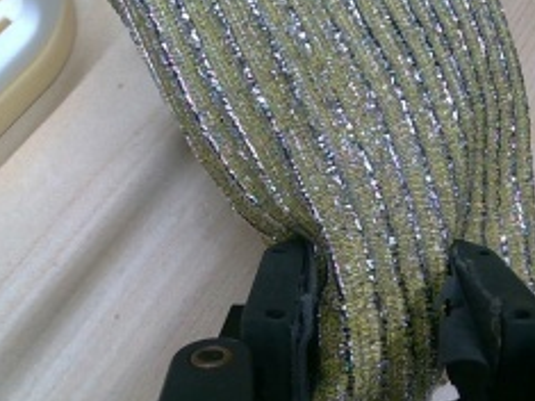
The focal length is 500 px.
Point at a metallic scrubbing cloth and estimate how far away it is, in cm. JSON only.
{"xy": [342, 89], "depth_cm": 8.7}
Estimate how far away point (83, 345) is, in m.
0.127
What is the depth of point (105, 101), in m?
0.142
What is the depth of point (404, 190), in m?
0.090
